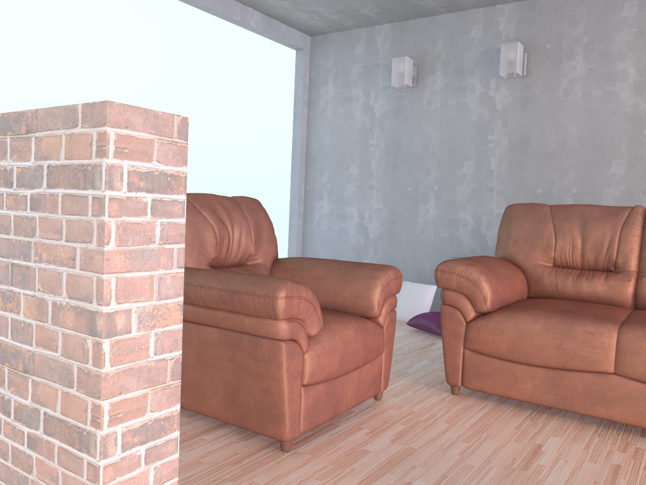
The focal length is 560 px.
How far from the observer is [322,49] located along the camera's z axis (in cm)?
516

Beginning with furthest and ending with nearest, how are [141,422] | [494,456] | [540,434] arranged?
[540,434] → [494,456] → [141,422]

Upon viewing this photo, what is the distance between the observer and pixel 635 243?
2871 mm

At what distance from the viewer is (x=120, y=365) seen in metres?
1.11

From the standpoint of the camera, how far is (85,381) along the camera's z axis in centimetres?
111

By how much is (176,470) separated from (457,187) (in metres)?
3.62

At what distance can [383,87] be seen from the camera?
4808 millimetres

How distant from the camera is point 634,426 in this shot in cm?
240

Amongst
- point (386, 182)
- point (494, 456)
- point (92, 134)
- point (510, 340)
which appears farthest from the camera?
point (386, 182)

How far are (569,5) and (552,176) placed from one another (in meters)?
1.20

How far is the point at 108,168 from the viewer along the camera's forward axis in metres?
1.06

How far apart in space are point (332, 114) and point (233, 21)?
46.9 inches

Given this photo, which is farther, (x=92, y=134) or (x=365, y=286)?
(x=365, y=286)

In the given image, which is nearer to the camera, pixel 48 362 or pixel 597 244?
pixel 48 362

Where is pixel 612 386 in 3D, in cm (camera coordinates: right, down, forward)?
(119, 59, 230)

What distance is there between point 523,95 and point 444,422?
2763mm

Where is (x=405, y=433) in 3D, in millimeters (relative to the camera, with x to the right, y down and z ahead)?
(328, 755, 2215)

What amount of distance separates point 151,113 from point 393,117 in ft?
12.6

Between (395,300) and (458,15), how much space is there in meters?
2.86

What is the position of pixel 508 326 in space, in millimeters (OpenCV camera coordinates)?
(835, 378, 2514)

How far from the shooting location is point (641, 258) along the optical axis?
285cm

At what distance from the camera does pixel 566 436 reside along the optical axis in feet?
7.42

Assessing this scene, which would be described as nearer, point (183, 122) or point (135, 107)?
point (135, 107)
